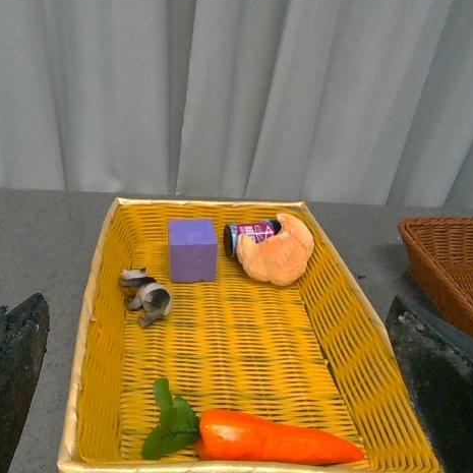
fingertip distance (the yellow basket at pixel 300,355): 36.9 cm
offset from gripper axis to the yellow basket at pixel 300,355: right 12.3 cm, down 26.1 cm
